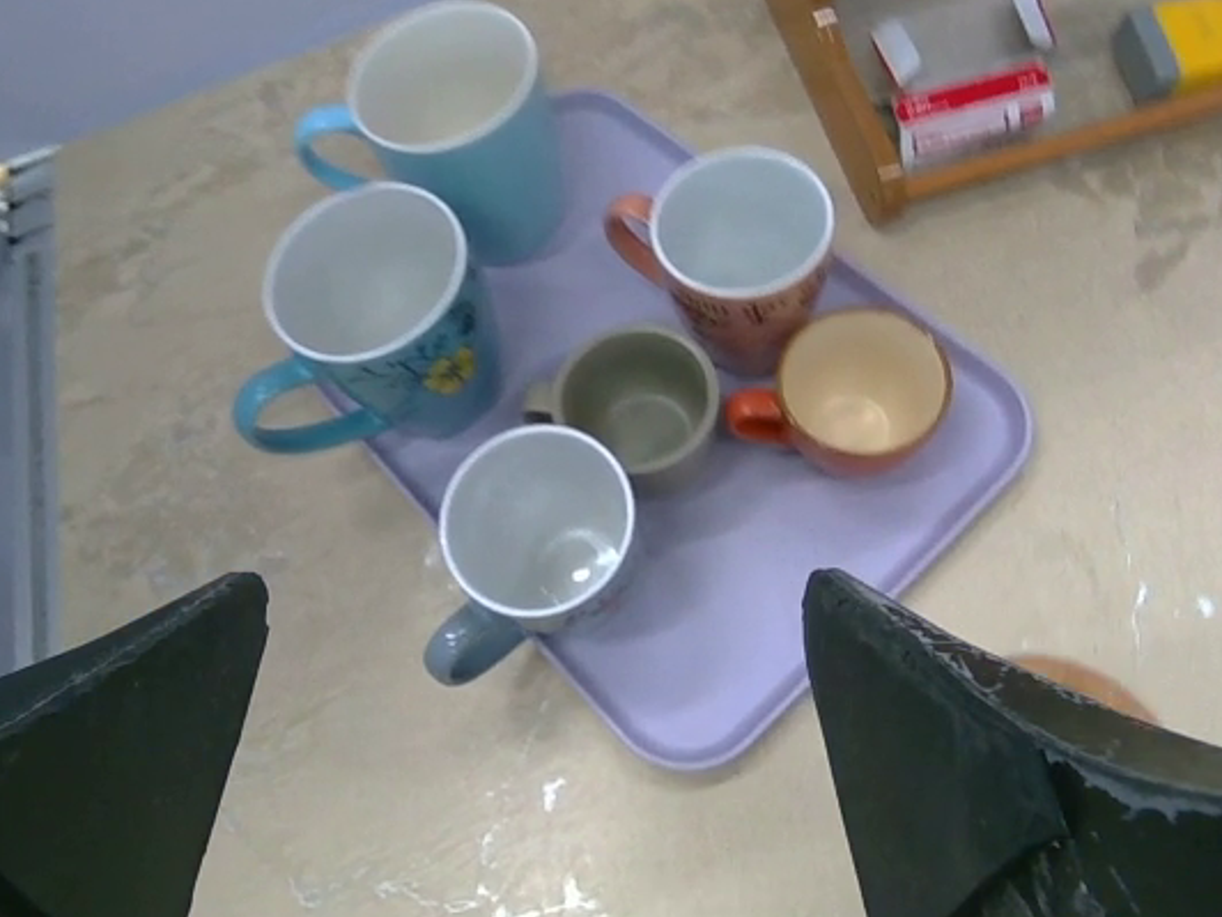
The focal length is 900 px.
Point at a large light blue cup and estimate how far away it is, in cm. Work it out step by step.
Pixel: (449, 106)
Edge pixels: (354, 66), (561, 171)
Apparent span = sqrt((561 - 354)**2 + (171 - 66)**2) = 232 px
Actual span ~ 10.3 cm
Depth = focal length * actual span / apparent span = 900 * 10.3 / 232 = 40.0 cm
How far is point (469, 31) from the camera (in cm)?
39.9
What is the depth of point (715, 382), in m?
0.35
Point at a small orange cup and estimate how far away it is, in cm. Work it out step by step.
Pixel: (857, 398)
Edge pixels: (797, 449), (923, 328)
Apparent span = sqrt((923 - 797)**2 + (449 - 328)**2) = 175 px
Actual span ~ 6.8 cm
Depth = focal length * actual span / apparent span = 900 * 6.8 / 175 = 35.0 cm
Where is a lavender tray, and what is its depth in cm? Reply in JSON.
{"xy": [694, 669], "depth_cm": 36.4}
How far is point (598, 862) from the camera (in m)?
0.34
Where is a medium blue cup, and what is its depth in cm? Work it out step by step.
Pixel: (377, 306)
Edge pixels: (348, 194), (372, 434)
Apparent span = sqrt((372 - 348)**2 + (434 - 194)**2) = 241 px
Actual span ~ 10.4 cm
Depth = focal length * actual span / apparent span = 900 * 10.4 / 241 = 38.8 cm
